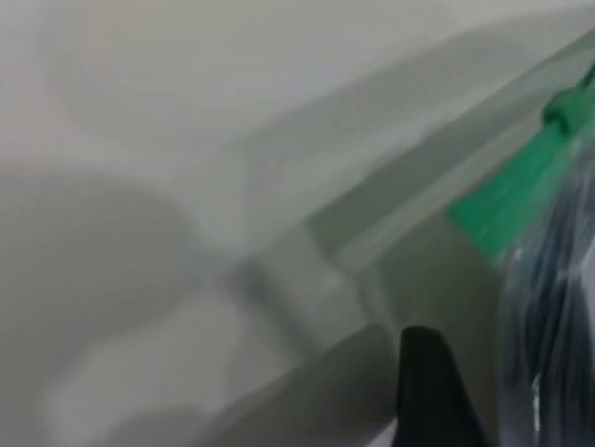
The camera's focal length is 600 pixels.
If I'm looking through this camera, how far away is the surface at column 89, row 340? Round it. 10 centimeters
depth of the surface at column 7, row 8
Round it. 10 centimeters
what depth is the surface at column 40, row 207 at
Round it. 10 centimeters
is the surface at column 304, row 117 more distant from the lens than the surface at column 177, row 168 yes
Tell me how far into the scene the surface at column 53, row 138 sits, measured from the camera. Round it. 10 centimeters
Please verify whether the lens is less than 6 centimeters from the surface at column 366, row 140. no
